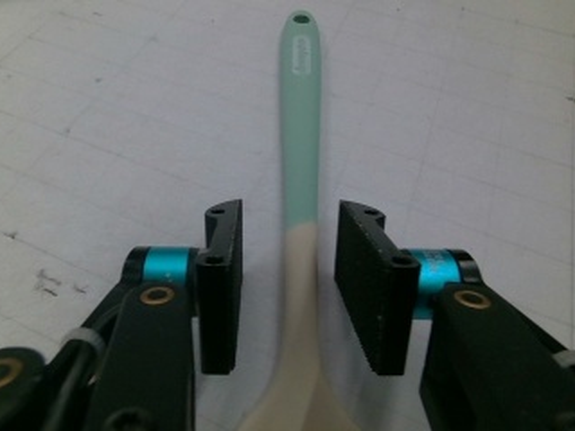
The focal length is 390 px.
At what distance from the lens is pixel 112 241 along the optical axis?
11.2cm

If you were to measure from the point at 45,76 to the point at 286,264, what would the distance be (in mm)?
122

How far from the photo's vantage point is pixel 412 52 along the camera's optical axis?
0.171 m

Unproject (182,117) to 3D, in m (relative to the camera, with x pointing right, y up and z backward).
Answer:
(-0.039, 0.036, -0.140)

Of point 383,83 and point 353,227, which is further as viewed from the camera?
point 383,83

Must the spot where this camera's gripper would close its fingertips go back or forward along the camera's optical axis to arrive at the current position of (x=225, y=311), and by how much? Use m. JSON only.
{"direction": "back", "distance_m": 0.043}

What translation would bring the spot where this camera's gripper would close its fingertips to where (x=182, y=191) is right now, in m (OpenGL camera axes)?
(-0.033, 0.015, -0.009)

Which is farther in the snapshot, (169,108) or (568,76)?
(568,76)

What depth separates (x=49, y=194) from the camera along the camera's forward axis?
0.118m

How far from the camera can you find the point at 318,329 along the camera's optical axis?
0.345ft

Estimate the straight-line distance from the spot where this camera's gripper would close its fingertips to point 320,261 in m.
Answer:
0.012

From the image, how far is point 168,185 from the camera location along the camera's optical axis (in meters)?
0.124

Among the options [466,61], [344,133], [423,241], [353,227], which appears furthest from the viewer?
[466,61]

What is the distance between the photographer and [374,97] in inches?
6.07

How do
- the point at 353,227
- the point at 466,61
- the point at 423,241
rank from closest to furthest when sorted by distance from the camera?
the point at 353,227 < the point at 423,241 < the point at 466,61

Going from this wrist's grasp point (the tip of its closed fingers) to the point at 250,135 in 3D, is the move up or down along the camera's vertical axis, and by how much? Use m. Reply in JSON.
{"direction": "up", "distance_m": 0.036}

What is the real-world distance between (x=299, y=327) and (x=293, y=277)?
0.55 inches

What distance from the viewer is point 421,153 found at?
0.141 meters

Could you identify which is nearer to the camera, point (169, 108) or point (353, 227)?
point (353, 227)

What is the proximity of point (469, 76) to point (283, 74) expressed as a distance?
0.077 metres

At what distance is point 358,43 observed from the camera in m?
0.171

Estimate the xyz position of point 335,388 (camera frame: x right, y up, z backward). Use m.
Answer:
(0.012, -0.043, -0.098)

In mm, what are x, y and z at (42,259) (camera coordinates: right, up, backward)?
(-71, -13, -107)

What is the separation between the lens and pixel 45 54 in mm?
151

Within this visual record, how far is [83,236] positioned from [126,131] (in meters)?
0.043
